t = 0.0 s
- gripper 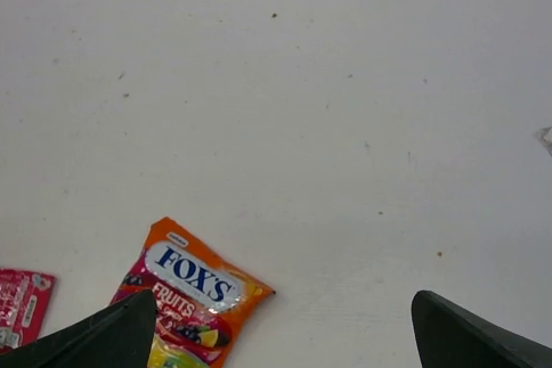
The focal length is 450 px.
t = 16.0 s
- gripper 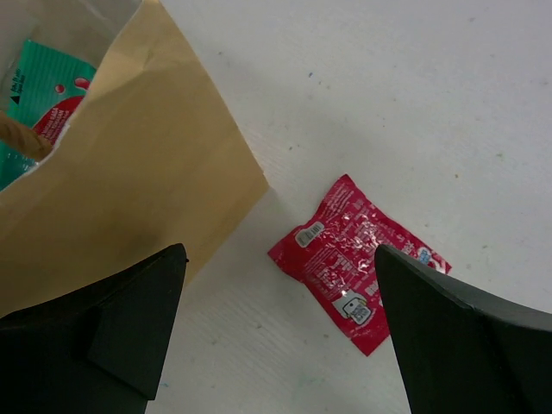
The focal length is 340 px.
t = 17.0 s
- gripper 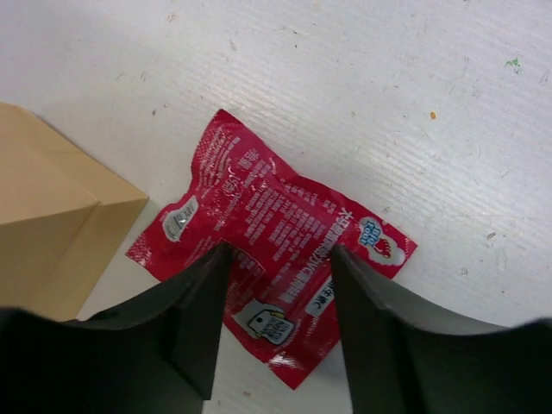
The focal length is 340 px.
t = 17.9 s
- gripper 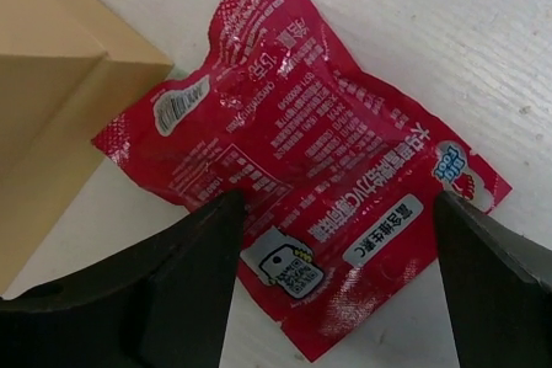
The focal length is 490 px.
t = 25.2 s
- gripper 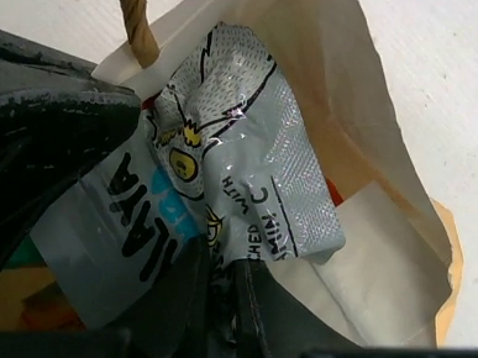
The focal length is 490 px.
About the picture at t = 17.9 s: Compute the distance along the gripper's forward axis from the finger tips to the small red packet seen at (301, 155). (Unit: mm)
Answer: 6 millimeters
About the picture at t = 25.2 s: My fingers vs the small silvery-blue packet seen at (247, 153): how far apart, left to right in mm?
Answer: Right 6 millimeters
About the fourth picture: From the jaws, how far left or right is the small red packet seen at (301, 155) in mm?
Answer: Left 10 millimeters
